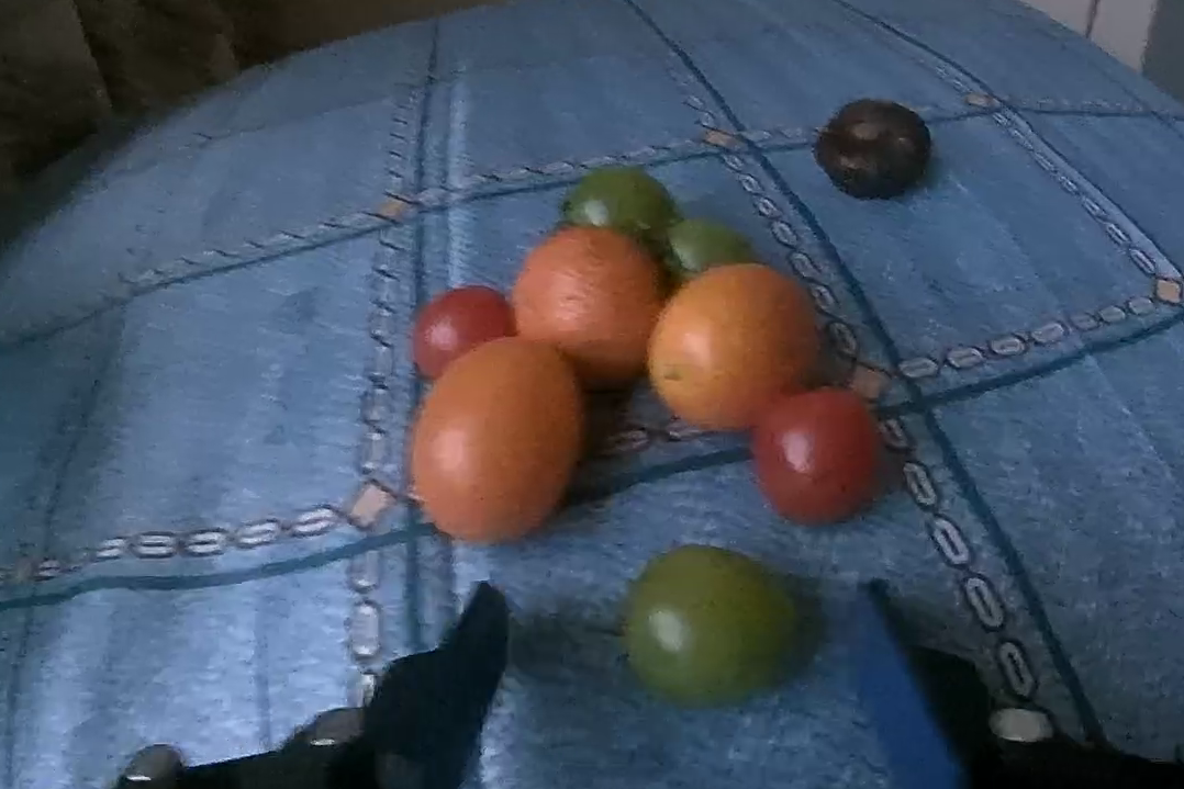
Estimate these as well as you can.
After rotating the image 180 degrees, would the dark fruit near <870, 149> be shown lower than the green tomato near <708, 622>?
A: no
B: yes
B
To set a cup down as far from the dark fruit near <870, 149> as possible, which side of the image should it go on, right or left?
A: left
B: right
A
